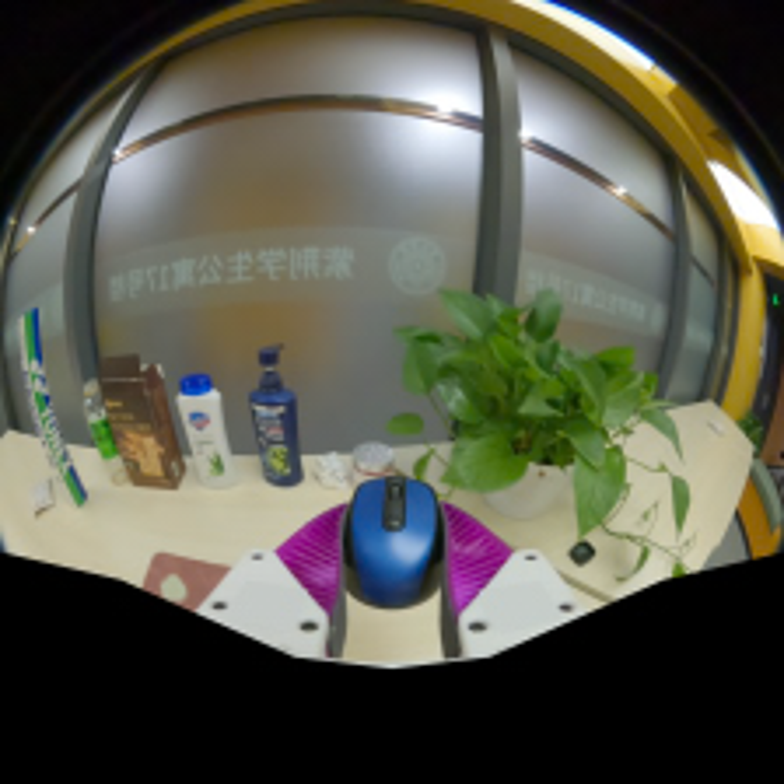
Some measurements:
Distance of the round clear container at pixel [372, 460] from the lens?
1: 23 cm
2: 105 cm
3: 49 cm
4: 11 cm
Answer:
3
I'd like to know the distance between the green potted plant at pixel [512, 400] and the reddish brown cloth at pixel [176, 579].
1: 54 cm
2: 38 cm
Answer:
1
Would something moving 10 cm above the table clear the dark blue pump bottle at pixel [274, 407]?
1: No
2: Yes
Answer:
1
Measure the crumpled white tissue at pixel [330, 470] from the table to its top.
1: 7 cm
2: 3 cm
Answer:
2
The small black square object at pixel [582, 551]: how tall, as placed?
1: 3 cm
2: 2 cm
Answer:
2
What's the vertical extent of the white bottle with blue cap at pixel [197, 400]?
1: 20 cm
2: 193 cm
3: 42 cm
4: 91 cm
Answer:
1
